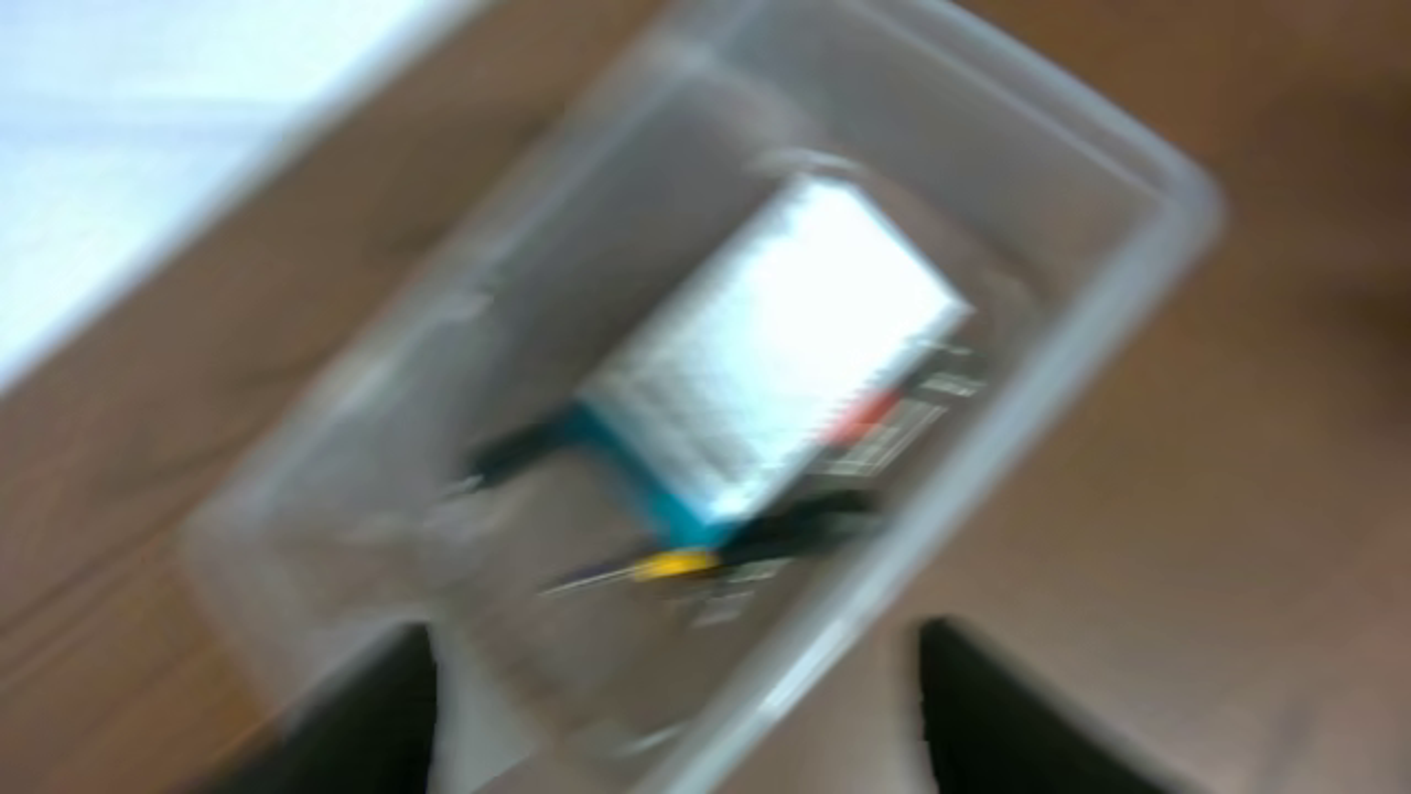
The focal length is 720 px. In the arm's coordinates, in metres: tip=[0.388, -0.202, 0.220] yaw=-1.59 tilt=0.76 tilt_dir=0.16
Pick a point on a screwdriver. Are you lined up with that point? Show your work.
Screwdriver: pixel (796, 532)
Where the gripper would land, going straight down: (794, 623)
Gap right in the image ≈ 0.002 m
Gap up in the image ≈ 0.039 m
Image right, in the arm's axes = (cos(yaw), sin(yaw)) = (cos(-1.59), sin(-1.59)) = (-0.019, -1.000)
Image up, in the arm's axes = (-sin(yaw), cos(yaw)) = (1.000, -0.019)
Move = gap right × image right + gap up × image up = 0.002 × (-0.019, -1.000) + 0.039 × (1.000, -0.019) = (0.039, -0.003) m
Goal = tip + move = (0.388, -0.202) + (0.039, -0.003) = (0.427, -0.205) m
Distance to move = √(0.039² + (-0.003)²) = 0.039 m
Lined up (within 0.02 m)? 0.039 ≥ 0.02, so no
